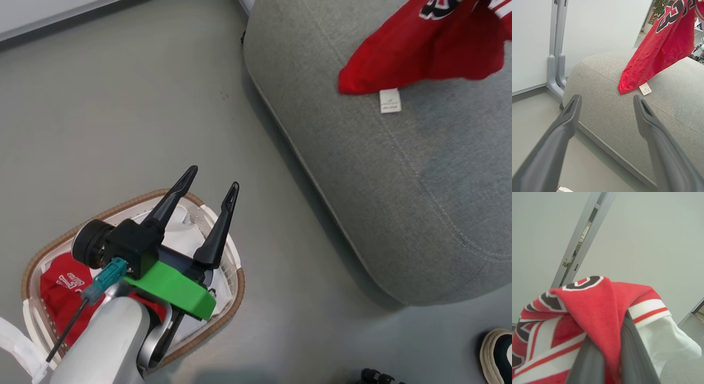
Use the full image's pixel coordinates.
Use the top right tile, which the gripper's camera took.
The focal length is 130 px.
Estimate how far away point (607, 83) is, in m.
0.423
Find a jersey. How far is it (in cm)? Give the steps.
Pixel: (662, 48)
Endpoints: (648, 32), (685, 56)
Apparent size = √((685 − 648)² + (56 − 32)²) = 44 px
Real size ≈ 11.8 cm
Depth = focal length × real size / apparent size = 130 × 11.8 / 44 = 34.9 cm
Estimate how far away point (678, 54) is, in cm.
33.8
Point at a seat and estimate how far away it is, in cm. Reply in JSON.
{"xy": [607, 99], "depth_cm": 41.8}
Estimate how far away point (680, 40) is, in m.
0.322
